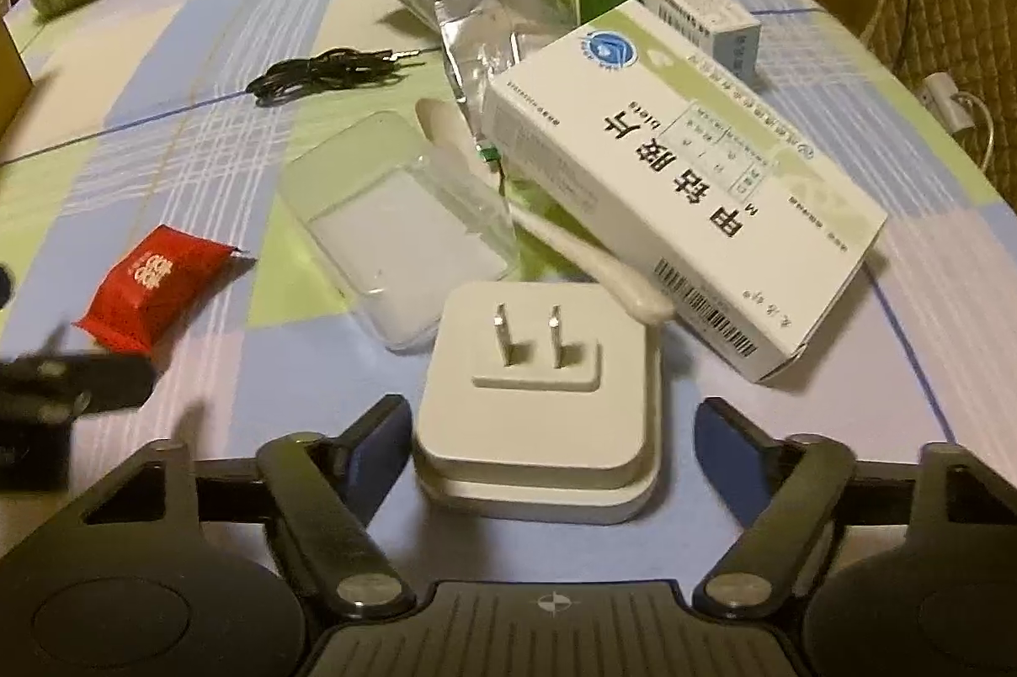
need width of the white plug adapter at 543,391
[mm] Reply in plain English.
=> The estimated width of the white plug adapter at 543,391 is 60 mm.
Measure how far the green-and-white box at 660,152 and the white plug adapter at 543,391 are from each other. [mm] Reply in plain English.
=> In the real scene, the green-and-white box at 660,152 and the white plug adapter at 543,391 are separated by 80 mm, point to point.
